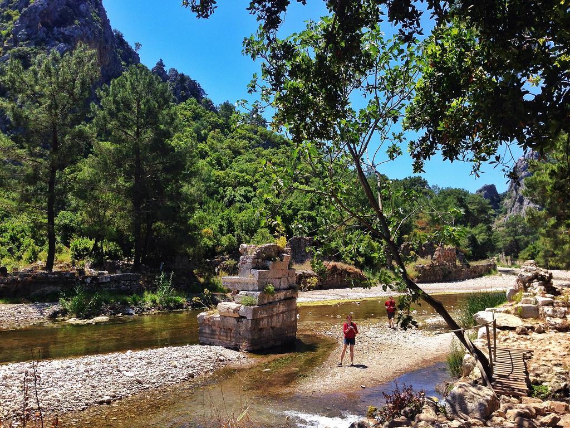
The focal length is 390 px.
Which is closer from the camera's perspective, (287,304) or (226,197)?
(287,304)

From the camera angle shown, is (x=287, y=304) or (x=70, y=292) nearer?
(x=287, y=304)

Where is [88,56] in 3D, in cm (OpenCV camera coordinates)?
(-1184, -950, 2370)

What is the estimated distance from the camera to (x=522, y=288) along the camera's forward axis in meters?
13.3

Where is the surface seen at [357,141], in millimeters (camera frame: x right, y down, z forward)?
(1117, -1108, 6055)

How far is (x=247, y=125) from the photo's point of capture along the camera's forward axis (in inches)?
254

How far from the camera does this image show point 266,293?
11.8 metres

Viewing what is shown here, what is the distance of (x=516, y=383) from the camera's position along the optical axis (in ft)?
20.7

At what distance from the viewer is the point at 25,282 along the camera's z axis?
19.8 meters

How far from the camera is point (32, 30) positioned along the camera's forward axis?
69.7m

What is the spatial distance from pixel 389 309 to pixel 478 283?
79.3 ft

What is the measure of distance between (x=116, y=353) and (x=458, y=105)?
10.1m

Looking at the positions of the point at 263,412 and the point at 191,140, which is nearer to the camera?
the point at 263,412

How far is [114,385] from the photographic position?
8273mm

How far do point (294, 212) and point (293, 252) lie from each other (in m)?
7.38

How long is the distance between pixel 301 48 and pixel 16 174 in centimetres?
2143

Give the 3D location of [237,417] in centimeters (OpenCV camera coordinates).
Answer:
(-81, 347, 671)

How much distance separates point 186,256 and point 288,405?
2132 centimetres

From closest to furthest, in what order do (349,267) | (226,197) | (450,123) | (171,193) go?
(450,123), (171,193), (349,267), (226,197)

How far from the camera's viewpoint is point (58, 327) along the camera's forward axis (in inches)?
600

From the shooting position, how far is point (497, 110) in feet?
13.6

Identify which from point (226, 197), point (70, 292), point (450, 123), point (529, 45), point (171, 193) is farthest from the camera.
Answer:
point (226, 197)

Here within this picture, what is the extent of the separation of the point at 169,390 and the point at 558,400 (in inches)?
278
